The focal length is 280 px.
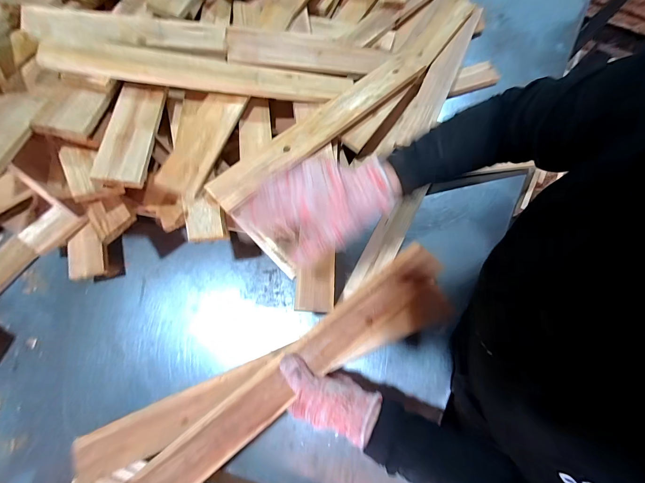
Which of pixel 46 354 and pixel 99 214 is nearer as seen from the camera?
pixel 99 214

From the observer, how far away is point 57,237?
1.615ft

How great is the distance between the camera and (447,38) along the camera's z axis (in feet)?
2.103

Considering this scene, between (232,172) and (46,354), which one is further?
(46,354)

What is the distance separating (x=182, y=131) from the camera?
0.452 m

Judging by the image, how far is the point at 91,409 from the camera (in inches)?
18.85

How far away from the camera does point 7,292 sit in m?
0.541

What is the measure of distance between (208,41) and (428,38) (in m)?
0.468

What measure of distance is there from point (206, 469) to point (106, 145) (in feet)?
1.455

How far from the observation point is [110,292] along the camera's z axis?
1.804 ft

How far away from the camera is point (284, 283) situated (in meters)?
0.556

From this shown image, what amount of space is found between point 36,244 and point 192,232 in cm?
31.3

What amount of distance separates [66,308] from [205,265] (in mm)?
268

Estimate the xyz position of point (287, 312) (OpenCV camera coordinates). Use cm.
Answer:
(-6.7, 13.5, 53.5)

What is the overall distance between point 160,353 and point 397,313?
16.97 inches

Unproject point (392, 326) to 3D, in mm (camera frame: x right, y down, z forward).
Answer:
(98, 119, 392)

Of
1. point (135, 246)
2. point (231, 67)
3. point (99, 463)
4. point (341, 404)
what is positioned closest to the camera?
point (341, 404)

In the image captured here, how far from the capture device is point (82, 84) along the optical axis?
1.378ft

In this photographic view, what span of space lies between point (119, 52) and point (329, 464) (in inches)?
28.88

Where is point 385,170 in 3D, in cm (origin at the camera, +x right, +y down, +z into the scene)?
(7.5, -8.5, 33.5)

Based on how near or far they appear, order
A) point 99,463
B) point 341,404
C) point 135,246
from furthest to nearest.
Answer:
point 135,246 → point 99,463 → point 341,404

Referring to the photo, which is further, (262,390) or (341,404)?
(262,390)

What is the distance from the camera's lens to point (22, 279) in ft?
1.802
